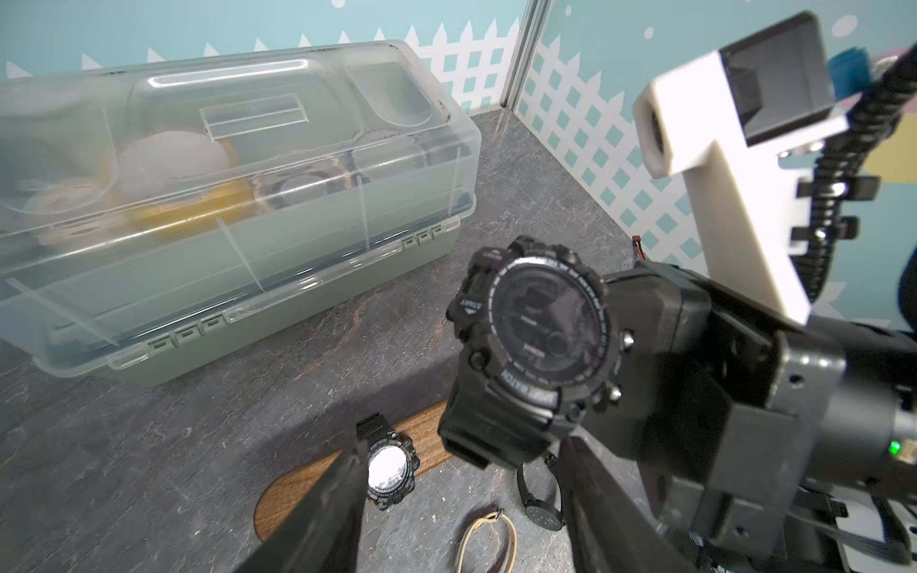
To measure how far the black watch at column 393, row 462 is from the gripper, holding the tape's zero end at the black watch, which way would the tape run as seen from the camera, left or right?
right

Would an arrow drawn from the gripper pointing away from the black watch aim to the right or left?
right

